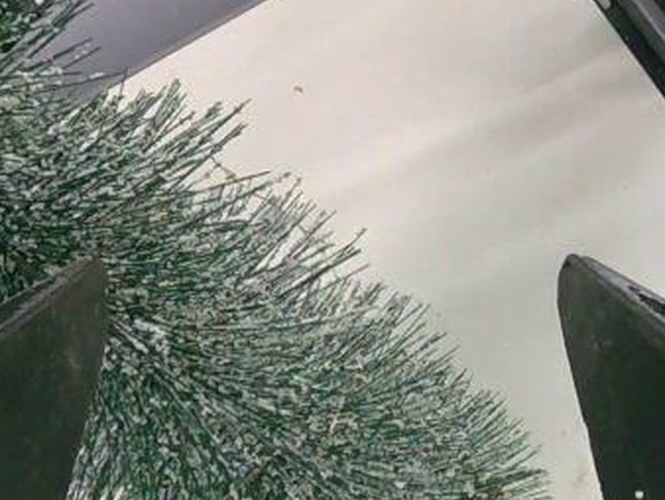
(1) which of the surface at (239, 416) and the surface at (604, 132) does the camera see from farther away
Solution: the surface at (604, 132)
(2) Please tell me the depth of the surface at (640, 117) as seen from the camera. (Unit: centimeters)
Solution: 43.1cm
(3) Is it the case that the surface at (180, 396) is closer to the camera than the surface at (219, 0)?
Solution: yes
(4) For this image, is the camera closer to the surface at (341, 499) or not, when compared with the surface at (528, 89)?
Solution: yes
